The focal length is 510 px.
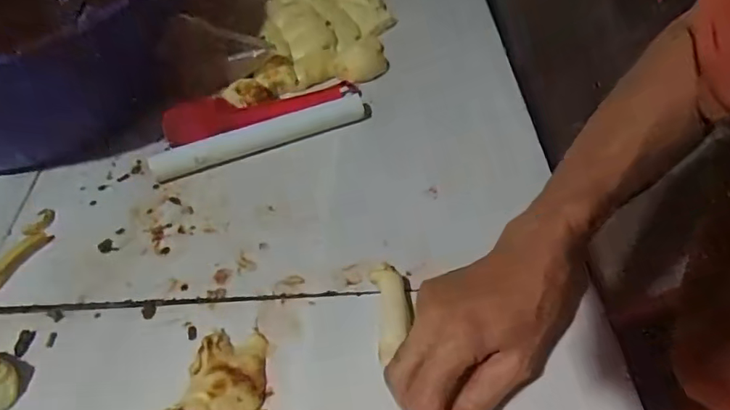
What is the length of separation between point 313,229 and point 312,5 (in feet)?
1.11

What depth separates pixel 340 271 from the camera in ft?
1.34

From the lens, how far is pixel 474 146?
56.1 cm

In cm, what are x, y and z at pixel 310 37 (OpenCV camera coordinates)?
(-6.4, -19.7, 60.4)

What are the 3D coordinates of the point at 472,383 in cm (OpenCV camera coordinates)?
(6.3, 10.5, 30.0)

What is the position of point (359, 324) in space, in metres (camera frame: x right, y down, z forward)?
(-0.004, 0.088, 0.375)

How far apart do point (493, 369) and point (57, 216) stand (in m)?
0.40

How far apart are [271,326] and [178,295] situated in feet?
0.27

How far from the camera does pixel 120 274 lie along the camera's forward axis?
1.365 ft

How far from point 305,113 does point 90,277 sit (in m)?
0.25

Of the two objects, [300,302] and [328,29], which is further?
[328,29]

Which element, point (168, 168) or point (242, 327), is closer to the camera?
point (242, 327)

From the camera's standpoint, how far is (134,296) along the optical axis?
0.40 metres

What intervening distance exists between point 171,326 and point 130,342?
0.03 m

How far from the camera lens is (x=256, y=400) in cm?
33.8

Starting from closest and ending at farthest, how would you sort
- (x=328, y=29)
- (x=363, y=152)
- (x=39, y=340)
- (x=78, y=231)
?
1. (x=39, y=340)
2. (x=78, y=231)
3. (x=363, y=152)
4. (x=328, y=29)

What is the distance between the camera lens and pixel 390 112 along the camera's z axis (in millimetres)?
549

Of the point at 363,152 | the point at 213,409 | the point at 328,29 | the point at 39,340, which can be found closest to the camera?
the point at 213,409

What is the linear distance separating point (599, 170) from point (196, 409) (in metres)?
0.30

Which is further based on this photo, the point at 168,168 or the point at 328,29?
the point at 328,29

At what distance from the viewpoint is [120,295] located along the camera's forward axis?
1.331 feet

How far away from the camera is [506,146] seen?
1.847ft

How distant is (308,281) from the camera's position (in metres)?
0.41
